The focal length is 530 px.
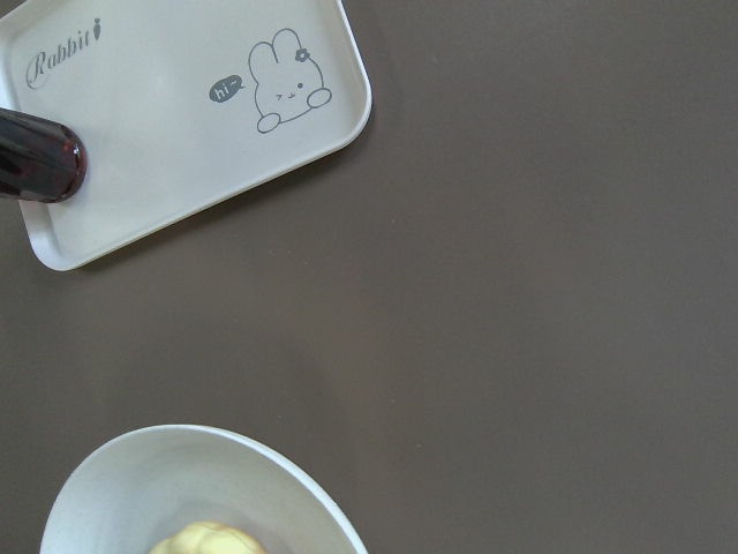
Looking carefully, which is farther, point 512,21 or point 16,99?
point 16,99

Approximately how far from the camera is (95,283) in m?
0.43

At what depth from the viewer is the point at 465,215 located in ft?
1.10

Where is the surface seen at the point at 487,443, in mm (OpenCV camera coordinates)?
(73, 105, 334)

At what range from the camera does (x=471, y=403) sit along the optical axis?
0.34 metres

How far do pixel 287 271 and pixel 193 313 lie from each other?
0.279 feet

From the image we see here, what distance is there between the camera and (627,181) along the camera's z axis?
307mm

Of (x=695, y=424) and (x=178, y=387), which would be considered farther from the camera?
(x=178, y=387)

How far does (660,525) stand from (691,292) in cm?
13.4

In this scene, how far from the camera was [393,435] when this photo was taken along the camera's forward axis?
35.3 cm

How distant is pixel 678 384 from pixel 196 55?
388mm

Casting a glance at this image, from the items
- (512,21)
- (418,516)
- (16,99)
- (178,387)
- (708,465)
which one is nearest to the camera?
(708,465)

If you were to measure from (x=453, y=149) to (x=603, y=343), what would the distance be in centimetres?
14.8

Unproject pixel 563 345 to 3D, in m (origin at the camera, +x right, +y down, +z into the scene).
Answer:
(0.115, 0.042, 0.319)

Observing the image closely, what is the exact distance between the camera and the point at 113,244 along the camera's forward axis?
41.7cm

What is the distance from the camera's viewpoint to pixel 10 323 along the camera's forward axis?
460 mm

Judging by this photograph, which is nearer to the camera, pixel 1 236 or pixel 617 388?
pixel 617 388

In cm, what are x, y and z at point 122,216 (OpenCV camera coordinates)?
(-19.4, -4.6, 41.7)

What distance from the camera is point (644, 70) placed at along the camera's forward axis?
303 millimetres

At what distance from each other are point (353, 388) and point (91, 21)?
1.170ft

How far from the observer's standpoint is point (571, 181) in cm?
31.6

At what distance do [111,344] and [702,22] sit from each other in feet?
1.50

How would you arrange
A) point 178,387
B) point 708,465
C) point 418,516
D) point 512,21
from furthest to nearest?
point 178,387, point 418,516, point 512,21, point 708,465
